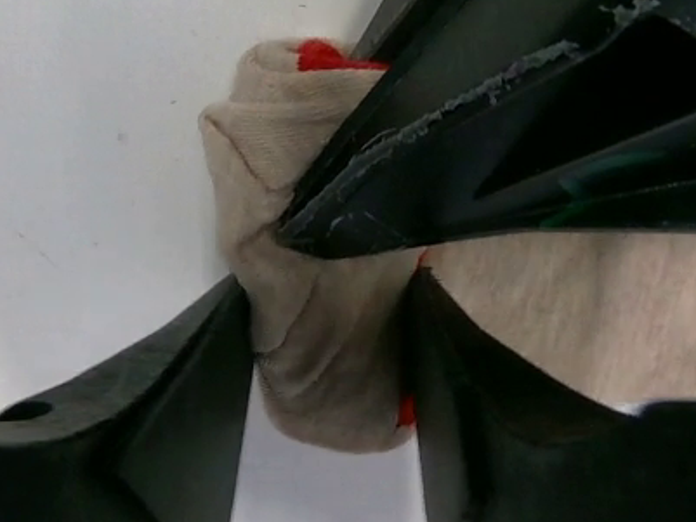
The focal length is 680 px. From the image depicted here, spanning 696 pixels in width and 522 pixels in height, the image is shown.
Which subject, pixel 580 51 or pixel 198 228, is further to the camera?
pixel 198 228

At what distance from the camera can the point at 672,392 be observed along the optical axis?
15.9 cm

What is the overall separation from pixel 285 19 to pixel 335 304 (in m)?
0.057

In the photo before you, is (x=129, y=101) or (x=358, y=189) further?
(x=129, y=101)

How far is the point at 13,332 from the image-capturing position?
15.9 centimetres

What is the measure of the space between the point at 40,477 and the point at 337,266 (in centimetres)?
8.0

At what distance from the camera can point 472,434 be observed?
0.215 ft

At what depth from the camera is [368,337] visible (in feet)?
0.446

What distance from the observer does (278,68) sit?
121 mm

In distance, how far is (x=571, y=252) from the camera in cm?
14.3

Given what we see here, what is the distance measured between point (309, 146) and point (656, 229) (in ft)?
0.196

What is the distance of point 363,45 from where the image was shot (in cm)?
12.4

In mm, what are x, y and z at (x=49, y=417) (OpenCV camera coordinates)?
(-32, 17, 75)

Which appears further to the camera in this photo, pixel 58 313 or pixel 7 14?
pixel 58 313

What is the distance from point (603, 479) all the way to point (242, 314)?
0.095m

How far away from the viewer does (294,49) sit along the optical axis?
12.8 cm

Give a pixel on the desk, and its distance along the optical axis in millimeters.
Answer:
[45,47], 131 millimeters

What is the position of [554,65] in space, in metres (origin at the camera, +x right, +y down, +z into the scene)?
(0.023, -0.022, 0.073)
